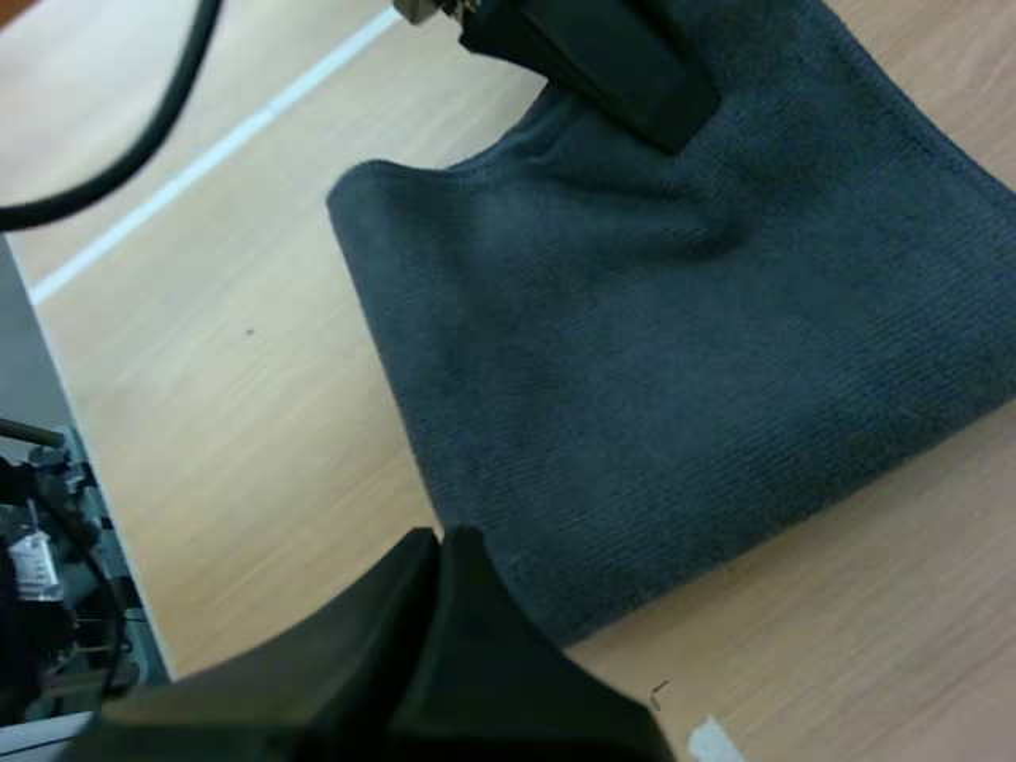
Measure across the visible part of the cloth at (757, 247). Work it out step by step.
Physical span ≈ 19.0 cm
Endpoints: (410, 434), (950, 144)
Span in pixels = sqrt((950 - 410)^2 + (434 - 144)^2) = 613 px
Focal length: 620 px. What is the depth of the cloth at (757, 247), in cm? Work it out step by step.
Depth = focal length * physical span / span in pixels = 620 * 19.0 / 613 = 19.2 cm
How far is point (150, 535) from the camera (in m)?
0.250
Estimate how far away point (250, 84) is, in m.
0.322
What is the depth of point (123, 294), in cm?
29.7
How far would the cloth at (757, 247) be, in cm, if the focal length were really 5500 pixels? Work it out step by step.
Depth = focal length * physical span / span in pixels = 5500 * 19.0 / 613 = 170.5 cm
